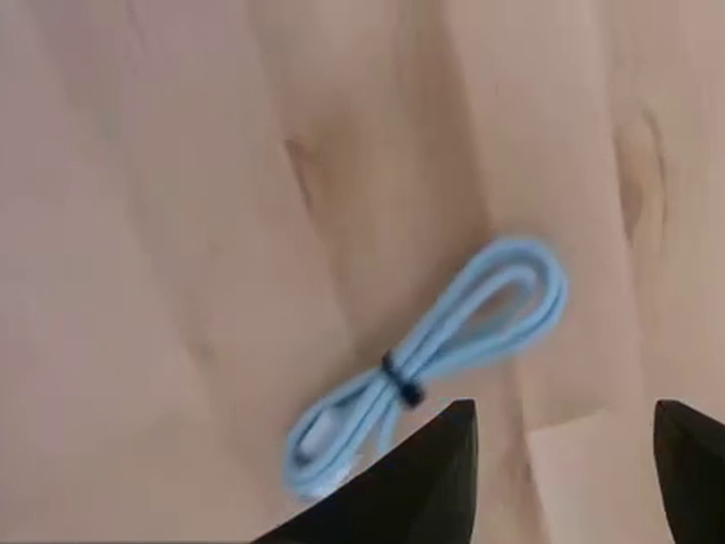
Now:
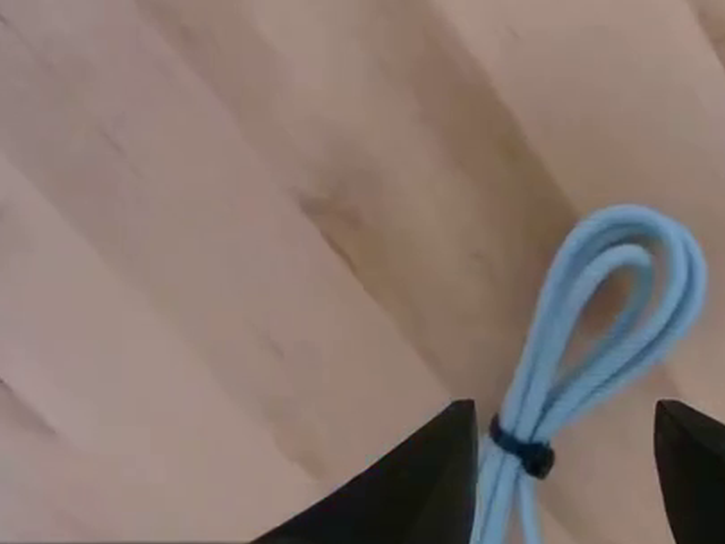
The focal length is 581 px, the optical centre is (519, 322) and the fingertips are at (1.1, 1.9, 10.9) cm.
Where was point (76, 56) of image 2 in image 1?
out of view
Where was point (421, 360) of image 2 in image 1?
[335, 295]
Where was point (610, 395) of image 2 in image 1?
[468, 364]
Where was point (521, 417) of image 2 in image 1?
[409, 363]
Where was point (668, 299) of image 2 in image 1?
[536, 313]
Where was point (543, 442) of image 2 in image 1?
[419, 384]
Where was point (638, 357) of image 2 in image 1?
[502, 346]
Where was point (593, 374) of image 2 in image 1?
[469, 349]
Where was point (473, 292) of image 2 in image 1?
[398, 258]
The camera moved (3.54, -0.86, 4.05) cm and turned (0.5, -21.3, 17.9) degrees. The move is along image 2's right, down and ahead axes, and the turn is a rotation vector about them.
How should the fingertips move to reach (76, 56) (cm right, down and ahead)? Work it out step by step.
In image 1: out of view, so can't triangulate
Estimated depth ~ 12.5 cm
Right of the camera ~ -9.7 cm
Down from the camera ~ -5.8 cm
Offset = (right, down, depth) - fingertips = (-9.7, -5.8, 12.5) - (1.1, 1.9, 10.9) = (-10.8, -7.7, 1.6) cm
Is that point where the fingertips would close? no
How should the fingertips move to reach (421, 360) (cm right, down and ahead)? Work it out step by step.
In image 1: (335, 295)
Lens distortion: small
With the camera's turn undone = (335, 295) rotated by (-0.5, 21.3, -17.9) degrees = (555, 324)
Parallax in x = 555 - 421 = 134 px
Pixels from centre = 555 - 519 = 36 px
Depth = (focal length * move right - pixels from centre * move ahead) / parallax = (581 * 3.54 - 36 * 4.05) / 134 = (2056.74 - 145.8) / 134 = 1910.94 / 134 = 14.3 cm
Right of the camera = (x - centre x) * depth / focal length = (421 - 519) * 14.3 / 581 = -2.4 cm
Down from the camera = (y - centre y) * depth / focal length = (360 - 322) * 14.3 / 581 = 0.9 cm
Offset = (right, down, depth) - fingertips = (-2.4, 0.9, 14.3) - (1.1, 1.9, 10.9) = (-3.5, -1.0, 3.4) cm
Is that point where the fingertips would close? no
